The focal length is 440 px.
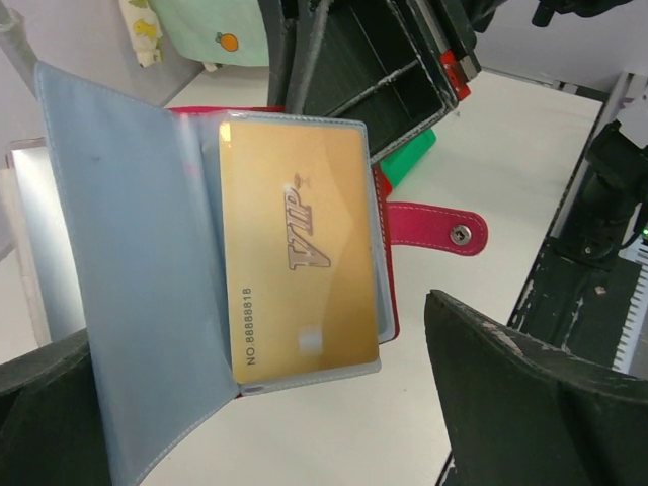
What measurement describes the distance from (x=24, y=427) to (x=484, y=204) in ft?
2.135

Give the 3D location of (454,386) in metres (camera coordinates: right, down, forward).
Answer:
(0.035, 0.039, 0.120)

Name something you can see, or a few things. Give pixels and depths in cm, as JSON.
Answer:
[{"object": "red snap strap", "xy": [436, 228], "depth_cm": 20.3}, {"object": "grey-blue pocket page", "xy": [128, 273], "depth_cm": 10.6}]

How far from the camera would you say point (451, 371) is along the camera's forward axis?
0.122 metres

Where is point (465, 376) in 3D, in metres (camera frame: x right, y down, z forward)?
(0.036, 0.034, 0.112)

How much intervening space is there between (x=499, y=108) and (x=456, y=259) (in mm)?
311

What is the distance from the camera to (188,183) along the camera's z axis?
0.426 ft

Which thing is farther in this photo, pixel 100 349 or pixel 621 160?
pixel 621 160

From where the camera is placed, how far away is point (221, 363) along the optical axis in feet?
0.433

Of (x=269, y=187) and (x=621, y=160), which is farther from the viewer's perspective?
(x=621, y=160)

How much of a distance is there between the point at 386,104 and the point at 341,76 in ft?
0.071

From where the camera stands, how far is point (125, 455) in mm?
100

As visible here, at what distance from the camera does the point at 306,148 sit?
14.6cm

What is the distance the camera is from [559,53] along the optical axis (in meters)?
0.798

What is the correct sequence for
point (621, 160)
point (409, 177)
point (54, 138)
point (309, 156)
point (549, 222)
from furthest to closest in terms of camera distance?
point (409, 177) → point (549, 222) → point (621, 160) → point (309, 156) → point (54, 138)

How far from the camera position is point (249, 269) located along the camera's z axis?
5.36 inches

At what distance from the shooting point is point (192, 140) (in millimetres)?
134

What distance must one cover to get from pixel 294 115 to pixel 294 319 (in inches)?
2.65
